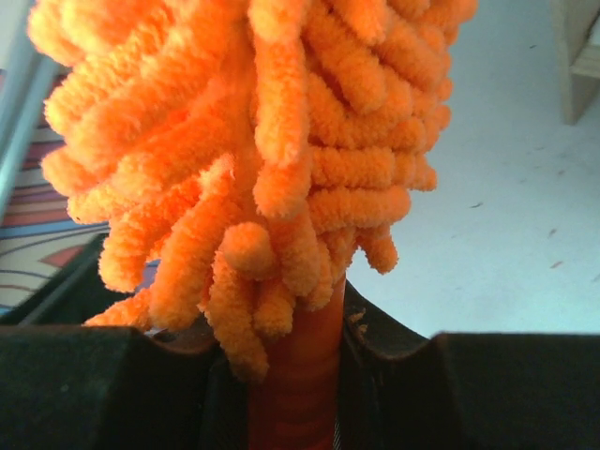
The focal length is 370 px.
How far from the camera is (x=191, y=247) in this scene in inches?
2.64

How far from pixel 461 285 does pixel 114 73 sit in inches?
17.01

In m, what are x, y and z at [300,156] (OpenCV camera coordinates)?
(0.000, -0.012, 0.063)

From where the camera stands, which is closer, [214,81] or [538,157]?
[214,81]

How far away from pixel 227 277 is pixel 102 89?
39mm

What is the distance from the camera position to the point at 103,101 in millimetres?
60

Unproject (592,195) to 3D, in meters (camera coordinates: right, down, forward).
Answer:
(0.291, -0.033, 0.364)

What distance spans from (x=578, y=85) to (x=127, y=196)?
40.7 centimetres

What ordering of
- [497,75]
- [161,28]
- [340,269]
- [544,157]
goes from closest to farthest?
[161,28] → [340,269] → [544,157] → [497,75]

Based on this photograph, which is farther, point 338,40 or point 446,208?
point 446,208

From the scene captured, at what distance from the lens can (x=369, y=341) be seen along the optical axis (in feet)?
0.26

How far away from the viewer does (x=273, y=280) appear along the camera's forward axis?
0.07 metres

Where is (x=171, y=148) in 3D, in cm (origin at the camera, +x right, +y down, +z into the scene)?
(-2.1, -1.3, 6.1)

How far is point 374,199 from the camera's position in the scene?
8.0 centimetres

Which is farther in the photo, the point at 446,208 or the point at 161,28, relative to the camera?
the point at 446,208

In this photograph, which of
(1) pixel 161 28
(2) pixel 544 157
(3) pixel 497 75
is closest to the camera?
(1) pixel 161 28

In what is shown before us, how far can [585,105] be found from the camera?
371mm

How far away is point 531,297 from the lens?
1.248 feet

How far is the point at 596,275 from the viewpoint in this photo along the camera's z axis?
35.1 cm

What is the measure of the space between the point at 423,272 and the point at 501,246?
3.60 inches

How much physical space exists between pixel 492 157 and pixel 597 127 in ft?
0.32

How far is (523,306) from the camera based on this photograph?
15.08 inches
